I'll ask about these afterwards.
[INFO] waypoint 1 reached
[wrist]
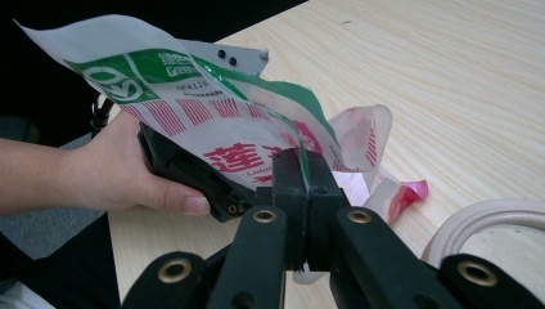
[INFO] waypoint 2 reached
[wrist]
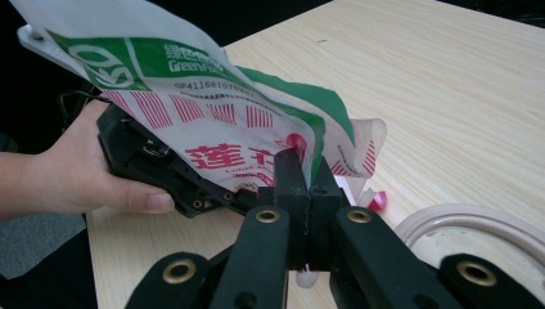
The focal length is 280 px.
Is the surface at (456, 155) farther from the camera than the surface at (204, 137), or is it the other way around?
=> The surface at (456, 155).
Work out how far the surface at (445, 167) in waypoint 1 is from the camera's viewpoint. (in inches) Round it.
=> About 9 in.
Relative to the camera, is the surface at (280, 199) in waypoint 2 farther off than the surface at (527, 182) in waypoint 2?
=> No.
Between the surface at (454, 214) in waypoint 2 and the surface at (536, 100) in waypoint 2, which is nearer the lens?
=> The surface at (454, 214) in waypoint 2.
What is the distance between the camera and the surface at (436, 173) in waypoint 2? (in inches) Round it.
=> About 10 in.
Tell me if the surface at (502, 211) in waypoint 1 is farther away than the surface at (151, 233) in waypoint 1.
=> No.
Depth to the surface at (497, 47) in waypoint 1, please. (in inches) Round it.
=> About 12 in.
